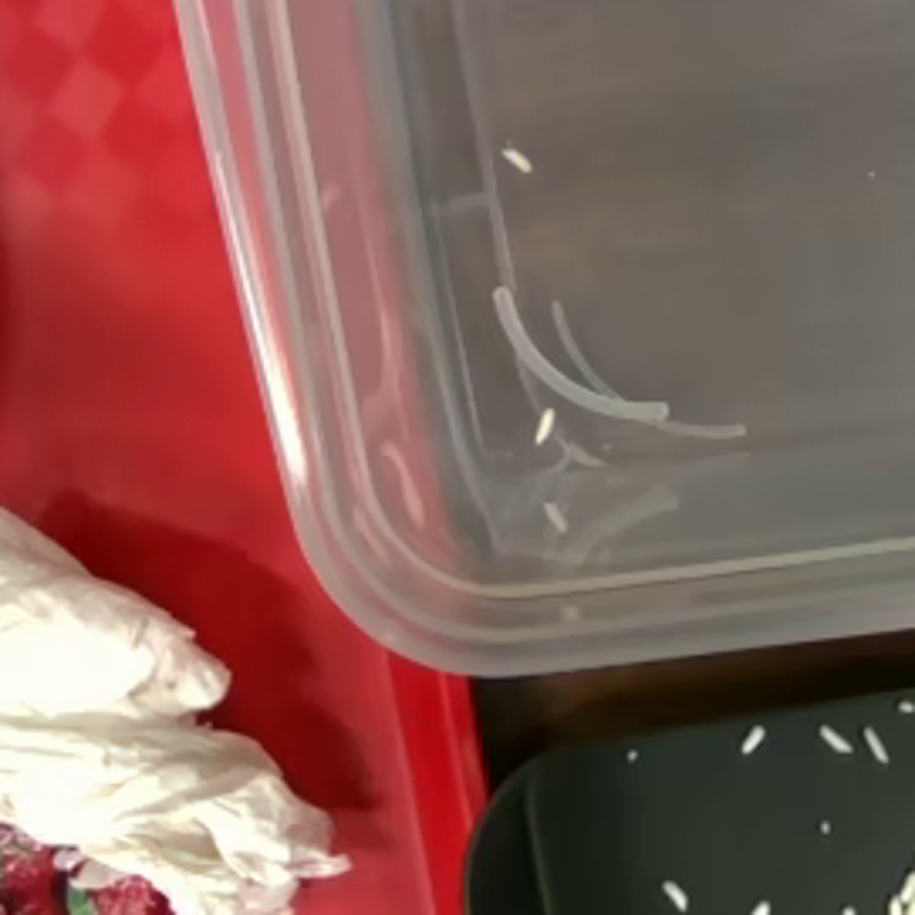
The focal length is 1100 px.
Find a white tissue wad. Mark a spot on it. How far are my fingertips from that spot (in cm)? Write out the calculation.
Where the fingertips would meet: at (450, 813), depth ≈ 9.5 cm
White tissue wad: at (52, 680), depth ≈ 18.0 cm
Ahead = object depth - fingertip depth = 18.0 - 9.5 = 8.5 cm
Right of the fingertips ≈ -6.6 cm
Down from the fingertips ≈ 0.9 cm
Total distance = sqrt(ahead^2 + right^2 + down^2) = sqrt(8.5^2 + (-6.6)^2 + 0.9^2) = 10.8 cm
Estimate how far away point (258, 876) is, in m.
0.188
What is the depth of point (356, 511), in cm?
11.0
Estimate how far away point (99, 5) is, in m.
0.210
